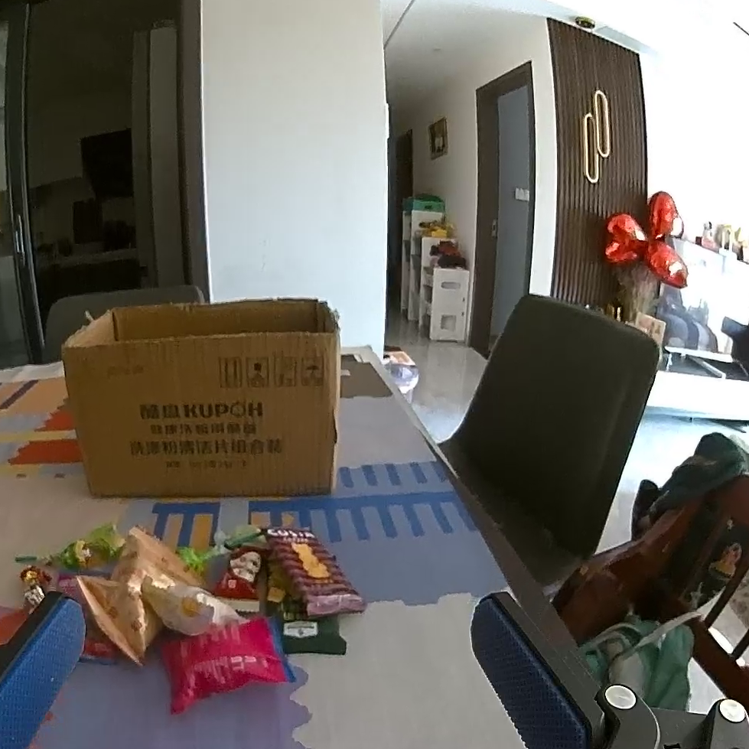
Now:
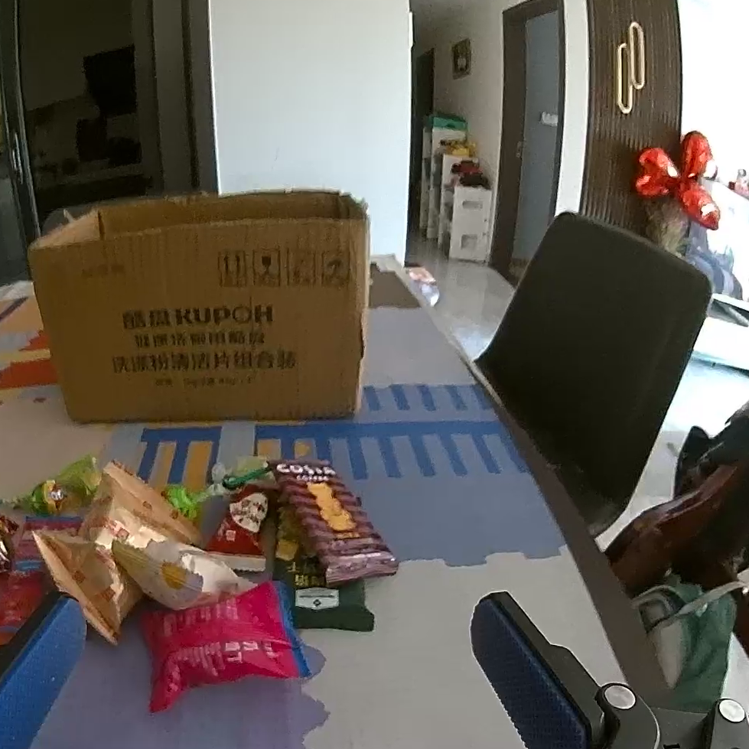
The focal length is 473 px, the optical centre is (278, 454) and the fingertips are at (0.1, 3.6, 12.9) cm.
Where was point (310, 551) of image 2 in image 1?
[294, 595]
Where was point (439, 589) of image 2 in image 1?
[400, 623]
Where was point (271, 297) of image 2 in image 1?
[262, 395]
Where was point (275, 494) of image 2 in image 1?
[266, 553]
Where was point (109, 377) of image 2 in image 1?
[127, 458]
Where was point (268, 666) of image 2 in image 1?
[265, 674]
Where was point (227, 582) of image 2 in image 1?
[230, 617]
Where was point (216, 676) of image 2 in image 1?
[223, 684]
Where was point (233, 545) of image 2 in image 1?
[234, 591]
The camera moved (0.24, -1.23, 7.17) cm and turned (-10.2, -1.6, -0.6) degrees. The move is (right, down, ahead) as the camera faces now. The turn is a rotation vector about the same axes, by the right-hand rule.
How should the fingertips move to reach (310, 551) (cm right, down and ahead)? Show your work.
In image 1: (294, 595)
Lens distortion: too large to triangulate
Estimated depth ≈ 24.6 cm
Right of the camera = (x - centre x) × depth / focal length = (310 - 278) × 24.6 / 473 = 1.7 cm
Down from the camera = (y - centre y) × depth / focal length = (551 - 454) × 24.6 / 473 = 5.0 cm
Offset = (right, down, depth) - fingertips = (1.7, 5.0, 24.6) - (0.1, 3.6, 12.9) = (1.6, 1.4, 11.7) cm
Between the fingers? no
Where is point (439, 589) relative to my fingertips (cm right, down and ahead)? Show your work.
In image 1: (400, 623)
Lens distortion: too large to triangulate
Estimated depth ≈ 23.4 cm
Right of the camera ≈ 8.5 cm
Down from the camera ≈ 7.2 cm
Offset = (right, down, depth) - fingertips = (8.5, 7.2, 23.4) - (0.1, 3.6, 12.9) = (8.4, 3.6, 10.5) cm
Between the fingers? no
